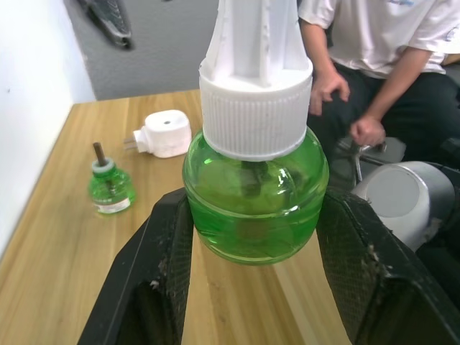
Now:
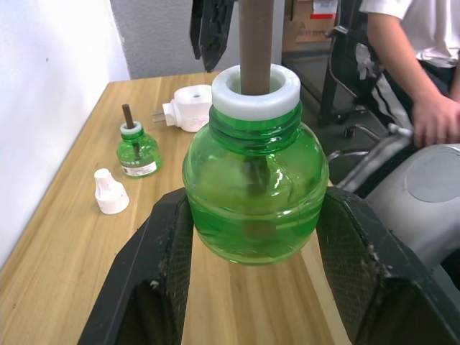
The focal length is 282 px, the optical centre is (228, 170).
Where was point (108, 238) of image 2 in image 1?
[86, 280]
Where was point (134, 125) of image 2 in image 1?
[106, 162]
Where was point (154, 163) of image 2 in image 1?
[127, 199]
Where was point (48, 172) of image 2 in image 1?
[15, 210]
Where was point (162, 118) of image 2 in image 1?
[133, 146]
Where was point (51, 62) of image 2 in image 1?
[12, 94]
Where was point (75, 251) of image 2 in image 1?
[51, 296]
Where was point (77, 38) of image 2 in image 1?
[39, 64]
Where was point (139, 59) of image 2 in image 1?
[103, 77]
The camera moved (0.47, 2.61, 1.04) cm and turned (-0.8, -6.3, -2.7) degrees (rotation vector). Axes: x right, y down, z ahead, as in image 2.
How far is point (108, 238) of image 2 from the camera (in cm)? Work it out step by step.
In image 1: (86, 280)
Lens distortion: small
With the camera's turn undone = (86, 280) rotated by (0.8, 6.3, 2.7) degrees = (119, 265)
Disparity in y = 265 - 238 = 27 px
Pixels from centre = 265 - 170 = 95 px
Depth = (focal length * move down - pixels from centre * move ahead) / disparity = (282 * 2.61 - 95 * 1.04) / 27 = (736.02 - 98.8) / 27 = 637.22 / 27 = 23.6 cm
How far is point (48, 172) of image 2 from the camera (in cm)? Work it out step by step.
In image 1: (15, 210)
Lens distortion: small
With the camera's turn undone = (15, 210) rotated by (0.8, 6.3, 2.7) degrees = (59, 195)
Disparity in y = 195 - 172 = 23 px
Pixels from centre = 195 - 170 = 25 px
Depth = (focal length * move down - pixels from centre * move ahead) / disparity = (282 * 2.61 - 25 * 1.04) / 23 = (736.02 - 26) / 23 = 710.02 / 23 = 30.9 cm
